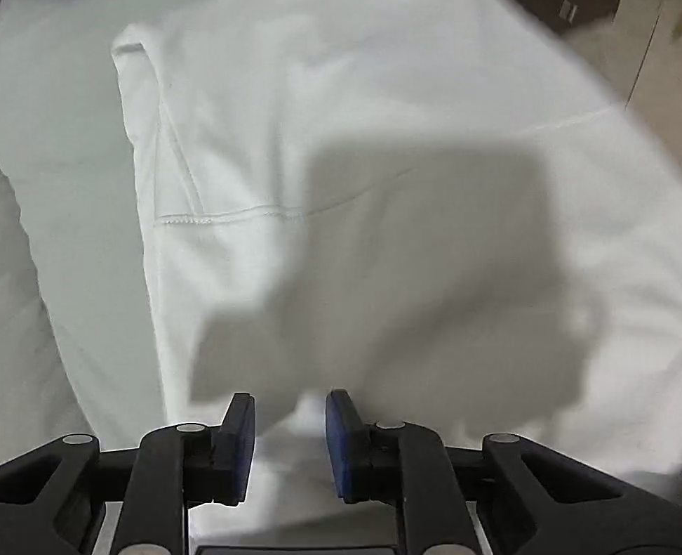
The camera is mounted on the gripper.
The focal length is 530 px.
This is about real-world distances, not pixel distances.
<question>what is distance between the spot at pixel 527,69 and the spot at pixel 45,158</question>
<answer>Approx. 248mm</answer>
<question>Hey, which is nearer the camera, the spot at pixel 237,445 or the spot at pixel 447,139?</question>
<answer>The spot at pixel 237,445</answer>
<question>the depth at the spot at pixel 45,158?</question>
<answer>Approx. 251mm</answer>
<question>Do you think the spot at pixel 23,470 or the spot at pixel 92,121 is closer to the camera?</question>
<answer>The spot at pixel 23,470</answer>
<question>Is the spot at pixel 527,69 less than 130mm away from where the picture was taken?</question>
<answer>No</answer>
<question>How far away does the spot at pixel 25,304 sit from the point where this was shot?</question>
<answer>Approx. 229mm</answer>
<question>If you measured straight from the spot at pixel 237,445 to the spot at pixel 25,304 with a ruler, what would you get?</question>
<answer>Approx. 191mm</answer>
